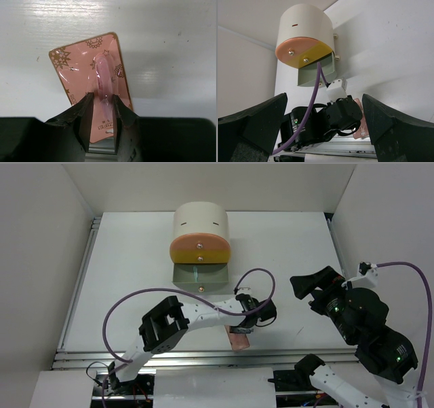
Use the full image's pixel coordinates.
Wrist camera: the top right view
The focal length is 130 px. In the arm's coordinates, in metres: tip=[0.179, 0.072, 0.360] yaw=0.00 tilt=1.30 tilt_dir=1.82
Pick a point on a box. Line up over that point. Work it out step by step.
Box: pixel (304, 27)
Spot straight below the gripper: (404, 115)
Gap right in the image ≈ -0.213 m
Gap up in the image ≈ 0.294 m
Image right, in the arm's axes = (cos(yaw), sin(yaw)) = (cos(0.00), sin(0.00)) = (1.000, 0.000)
Image up, in the arm's axes = (-sin(yaw), cos(yaw)) = (0.000, 1.000)
Move = gap right × image right + gap up × image up = -0.213 × (1.000, 0.000) + 0.294 × (0.000, 1.000) = (-0.213, 0.294) m
Target = tip + move = (0.179, 0.072) + (-0.213, 0.294) = (-0.034, 0.366) m
Distance to move = √((-0.213)² + 0.294²) = 0.363 m
Lined up before the move (within 0.02 m)? 0.363 ≥ 0.02, so no
